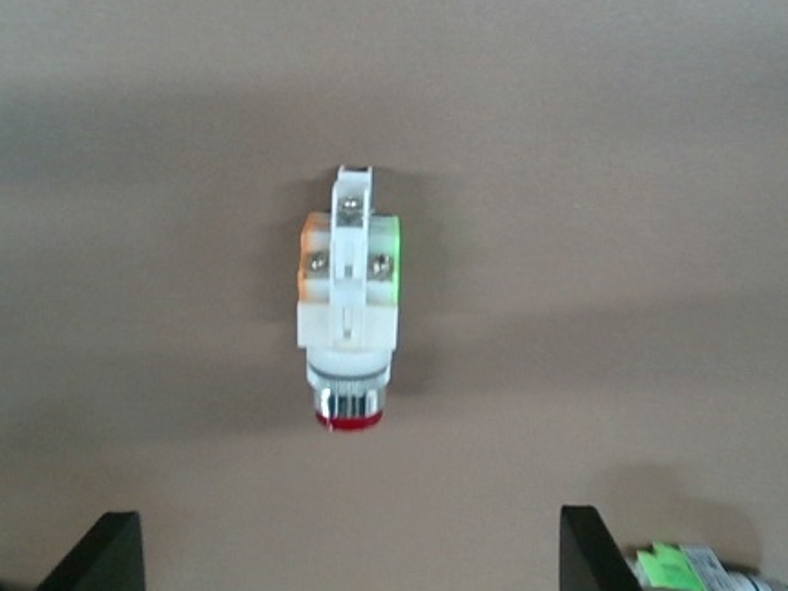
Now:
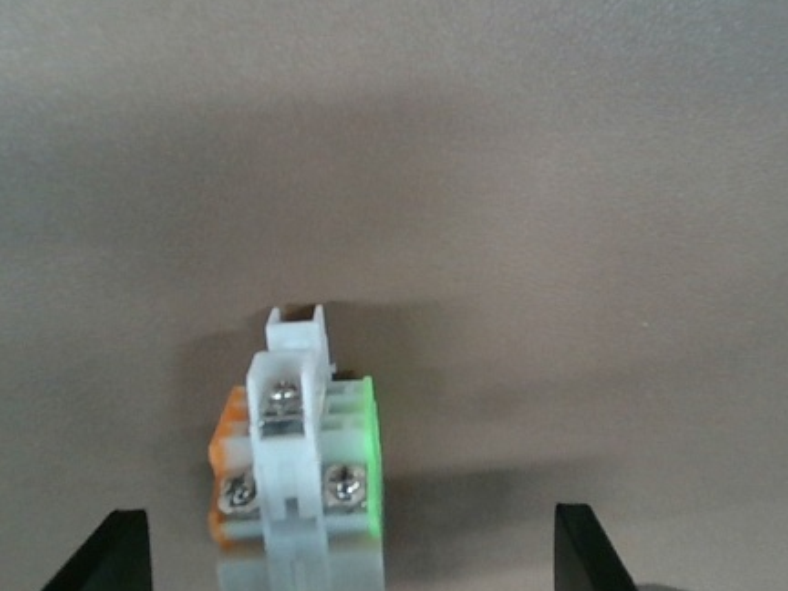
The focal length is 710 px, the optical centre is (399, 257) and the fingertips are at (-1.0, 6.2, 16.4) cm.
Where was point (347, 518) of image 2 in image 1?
[380, 284]
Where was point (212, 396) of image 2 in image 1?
[296, 218]
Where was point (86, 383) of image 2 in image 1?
[212, 206]
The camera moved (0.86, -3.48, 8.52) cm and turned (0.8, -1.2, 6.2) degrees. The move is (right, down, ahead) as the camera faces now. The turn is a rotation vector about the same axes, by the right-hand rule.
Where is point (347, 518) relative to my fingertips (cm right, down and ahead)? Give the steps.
Match in image 1: (380, 284)
Lens distortion: small
With the camera's turn undone = (380, 284) rotated by (-0.8, 1.2, -6.2) degrees = (398, 295)
Disparity in y = 295 - 518 = -223 px
Pixels from centre = 295 - 257 = 38 px
Depth = (focal length * move down - pixels from centre * move ahead) / disparity = (710 * (-3.48) - 38 * 8.52) / (-223) = (-2470.8 - 323.76) / (-223) = -2794.56 / (-223) = 12.5 cm
Right of the camera = (x - centre x) * depth / focal length = (347 - 399) * 12.5 / 710 = -0.9 cm
Down from the camera = (y - centre y) * depth / focal length = (518 - 257) * 12.5 / 710 = 4.6 cm
From the fingertips = (right, down, depth) - fingertips = (-0.9, 4.6, 12.5) - (-1.0, 6.2, 16.4) = (0.1, -1.6, -3.9) cm
Between the fingers? no
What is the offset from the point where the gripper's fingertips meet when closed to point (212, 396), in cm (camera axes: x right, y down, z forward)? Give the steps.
Match in image 1: (296, 218)
Lens distortion: small
With the camera's turn undone = (296, 218) rotated by (-0.8, 1.2, -6.2) degrees = (308, 239)
Disparity in y = 239 - 396 = -157 px
Pixels from centre = 239 - 257 = -18 px
Depth = (focal length * move down - pixels from centre * move ahead) / disparity = (710 * (-3.48) - (-18) * 8.52) / (-157) = (-2470.8 - (-153.36)) / (-157) = -2317.44 / (-157) = 14.8 cm
Right of the camera = (x - centre x) * depth / focal length = (212 - 399) * 14.8 / 710 = -3.9 cm
Down from the camera = (y - centre y) * depth / focal length = (396 - 257) * 14.8 / 710 = 2.9 cm
From the fingertips = (right, down, depth) - fingertips = (-3.9, 2.9, 14.8) - (-1.0, 6.2, 16.4) = (-2.9, -3.3, -1.6) cm
Between the fingers? no
